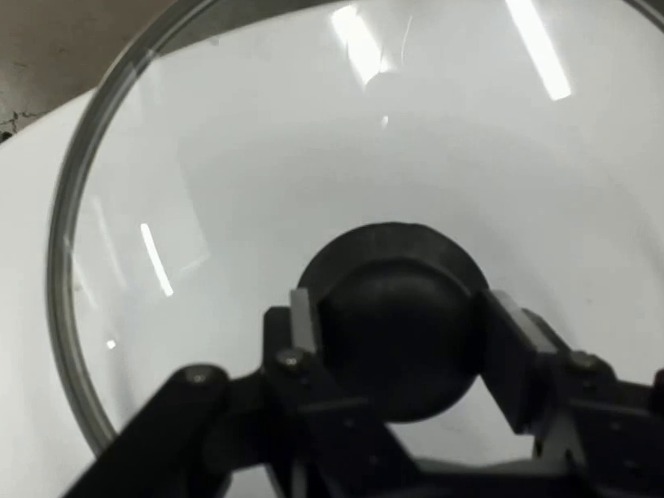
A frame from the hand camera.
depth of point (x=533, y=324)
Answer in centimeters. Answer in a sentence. Along the camera's viewing axis, point (x=533, y=324) is 15 cm out.
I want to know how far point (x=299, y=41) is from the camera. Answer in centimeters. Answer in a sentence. The z-distance from the camera to point (x=299, y=41) is 28 cm.
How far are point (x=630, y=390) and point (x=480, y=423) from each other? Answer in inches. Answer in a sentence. The direct distance between point (x=630, y=390) and point (x=480, y=423) works out to 6 in.
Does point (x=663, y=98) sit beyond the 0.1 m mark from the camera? yes
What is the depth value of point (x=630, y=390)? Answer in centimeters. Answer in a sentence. Point (x=630, y=390) has a depth from the camera of 13 cm.
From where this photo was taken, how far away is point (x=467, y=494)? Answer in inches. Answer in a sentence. Point (x=467, y=494) is at a depth of 4 in.
